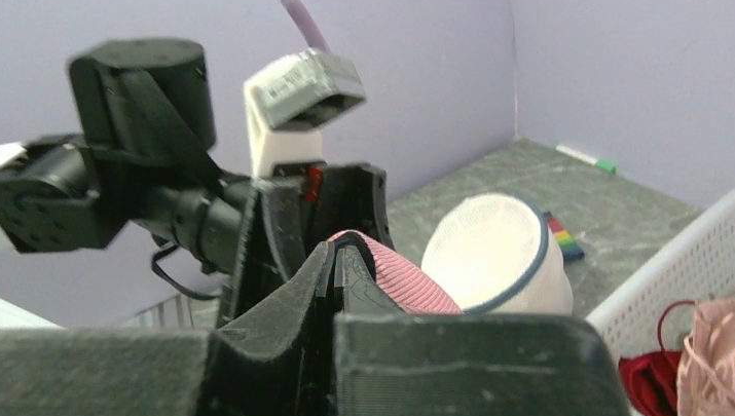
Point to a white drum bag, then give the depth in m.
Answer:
(498, 253), 0.496 m

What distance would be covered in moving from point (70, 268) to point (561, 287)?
2.216 feet

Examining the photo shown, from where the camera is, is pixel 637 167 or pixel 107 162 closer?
pixel 107 162

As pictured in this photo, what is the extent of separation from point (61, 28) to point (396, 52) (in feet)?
1.56

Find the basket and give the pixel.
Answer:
(724, 241)

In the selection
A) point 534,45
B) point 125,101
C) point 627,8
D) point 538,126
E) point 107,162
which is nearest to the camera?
point 125,101

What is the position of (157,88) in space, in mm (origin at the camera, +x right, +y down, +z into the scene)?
(-108, -61, 224)

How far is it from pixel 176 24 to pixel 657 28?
2.085 ft

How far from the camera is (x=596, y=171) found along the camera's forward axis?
29.70 inches

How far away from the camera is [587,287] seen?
56.6 centimetres

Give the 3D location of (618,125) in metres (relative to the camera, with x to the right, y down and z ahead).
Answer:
(0.393, -0.129, 0.702)

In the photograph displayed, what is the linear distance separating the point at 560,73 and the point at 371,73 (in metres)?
0.33

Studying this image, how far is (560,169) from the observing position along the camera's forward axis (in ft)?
2.57

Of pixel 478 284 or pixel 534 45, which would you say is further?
pixel 534 45

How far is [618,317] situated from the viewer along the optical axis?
1.351 ft

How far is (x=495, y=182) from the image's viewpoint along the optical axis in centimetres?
80.0

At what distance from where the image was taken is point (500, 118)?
0.90 meters

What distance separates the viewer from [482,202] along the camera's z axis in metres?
0.55

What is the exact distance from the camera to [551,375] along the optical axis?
3.2 cm
